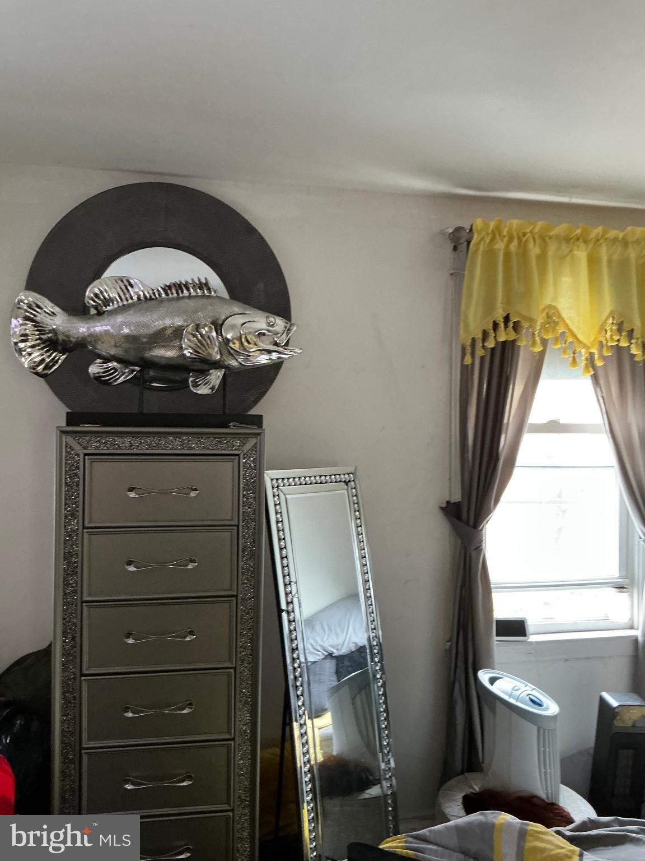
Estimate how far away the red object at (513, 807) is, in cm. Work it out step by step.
Opposite edges: (462, 800), (573, 818)
Real span ≈ 30.8 cm
Span in pixels = √((573 − 462)² + (818 − 800)²) = 112 px
Focal length ≈ 700 px
Distance = focal length × real span ÷ span in pixels = 700 × 30.8 ÷ 112 = 192.5 cm
